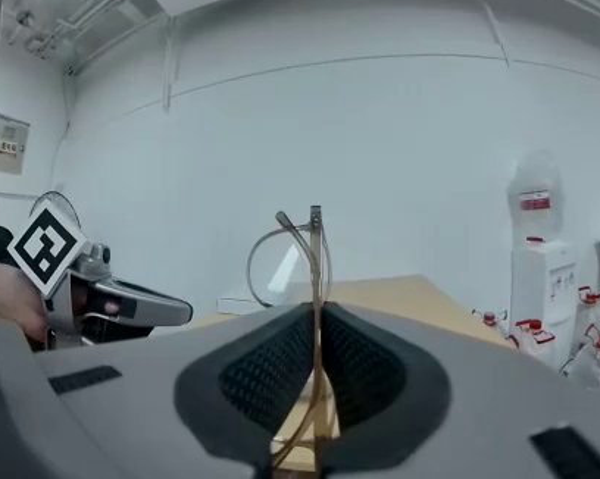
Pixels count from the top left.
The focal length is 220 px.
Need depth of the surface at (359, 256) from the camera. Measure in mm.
About 1235 millimetres.

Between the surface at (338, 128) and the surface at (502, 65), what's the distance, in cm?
About 135.2 centimetres.

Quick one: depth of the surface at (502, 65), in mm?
About 874 millimetres.

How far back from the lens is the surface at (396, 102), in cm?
About 109.3 centimetres.

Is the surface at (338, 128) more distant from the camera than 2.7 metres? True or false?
False.

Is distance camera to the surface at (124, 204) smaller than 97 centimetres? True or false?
False.

